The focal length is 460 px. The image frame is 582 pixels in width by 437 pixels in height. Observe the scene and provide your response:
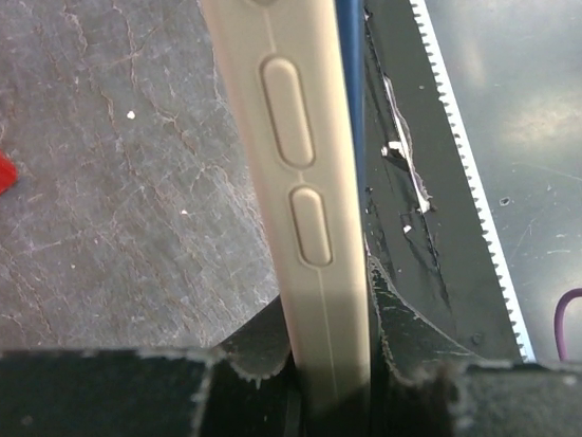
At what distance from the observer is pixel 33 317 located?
0.388 m

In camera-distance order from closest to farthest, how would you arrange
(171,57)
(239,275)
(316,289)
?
1. (316,289)
2. (239,275)
3. (171,57)

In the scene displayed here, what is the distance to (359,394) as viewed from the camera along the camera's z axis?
8.2cm

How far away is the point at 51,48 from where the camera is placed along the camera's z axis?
16.71 inches

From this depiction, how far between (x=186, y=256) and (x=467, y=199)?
0.859 feet

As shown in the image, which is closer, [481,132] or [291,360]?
[291,360]

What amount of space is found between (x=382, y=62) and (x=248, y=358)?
0.415m

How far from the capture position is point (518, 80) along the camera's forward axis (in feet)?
1.456

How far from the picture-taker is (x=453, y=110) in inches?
17.09

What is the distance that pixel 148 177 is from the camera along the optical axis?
0.411m

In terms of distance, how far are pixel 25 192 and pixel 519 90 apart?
467 millimetres

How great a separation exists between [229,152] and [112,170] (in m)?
0.099

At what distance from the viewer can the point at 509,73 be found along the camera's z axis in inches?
17.50

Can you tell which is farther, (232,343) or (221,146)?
(221,146)

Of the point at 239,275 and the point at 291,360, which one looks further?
the point at 239,275

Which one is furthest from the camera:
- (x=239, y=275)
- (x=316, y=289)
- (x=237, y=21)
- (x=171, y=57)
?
(x=171, y=57)

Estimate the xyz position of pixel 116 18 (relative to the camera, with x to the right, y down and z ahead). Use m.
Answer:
(-0.157, -0.183, 0.432)

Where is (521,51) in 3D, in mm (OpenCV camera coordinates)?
(242, -176, 449)

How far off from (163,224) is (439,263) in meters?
0.248

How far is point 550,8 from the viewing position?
45.9 centimetres

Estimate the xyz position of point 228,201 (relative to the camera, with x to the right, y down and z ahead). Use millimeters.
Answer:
(-53, -15, 411)

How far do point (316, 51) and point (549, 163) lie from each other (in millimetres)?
461

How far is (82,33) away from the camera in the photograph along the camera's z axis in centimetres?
42.8
